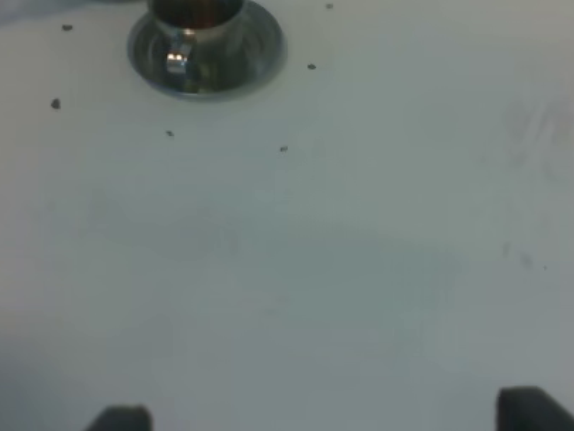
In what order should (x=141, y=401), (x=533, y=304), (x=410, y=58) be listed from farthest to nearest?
(x=410, y=58) > (x=533, y=304) > (x=141, y=401)

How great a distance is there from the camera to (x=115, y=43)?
54.5cm

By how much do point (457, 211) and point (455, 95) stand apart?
0.295 ft

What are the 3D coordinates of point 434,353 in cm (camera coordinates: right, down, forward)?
(6.9, 6.5, 40.6)

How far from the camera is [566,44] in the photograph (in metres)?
0.545

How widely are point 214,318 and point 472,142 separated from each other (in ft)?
0.603

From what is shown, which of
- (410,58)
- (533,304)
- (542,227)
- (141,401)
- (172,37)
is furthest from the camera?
(410,58)

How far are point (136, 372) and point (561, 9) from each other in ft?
1.192

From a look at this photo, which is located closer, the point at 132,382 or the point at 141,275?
the point at 132,382

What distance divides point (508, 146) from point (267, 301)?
171 mm

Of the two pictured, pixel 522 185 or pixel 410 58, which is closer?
pixel 522 185

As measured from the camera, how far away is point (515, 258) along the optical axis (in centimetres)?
44.1

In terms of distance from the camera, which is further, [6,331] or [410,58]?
[410,58]

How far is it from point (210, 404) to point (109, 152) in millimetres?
168

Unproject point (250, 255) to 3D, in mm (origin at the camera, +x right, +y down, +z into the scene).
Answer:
(-19, 21, 442)

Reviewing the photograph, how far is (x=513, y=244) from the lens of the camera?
0.446 meters

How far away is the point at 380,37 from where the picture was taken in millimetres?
549

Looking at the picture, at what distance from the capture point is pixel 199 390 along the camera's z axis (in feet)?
1.294

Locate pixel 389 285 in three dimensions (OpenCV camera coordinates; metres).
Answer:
(0.051, 0.035, 0.431)

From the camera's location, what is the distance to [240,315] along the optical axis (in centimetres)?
41.9

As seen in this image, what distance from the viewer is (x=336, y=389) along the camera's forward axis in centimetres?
39.5

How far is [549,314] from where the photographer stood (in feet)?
1.378

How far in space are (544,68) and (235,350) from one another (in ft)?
0.881
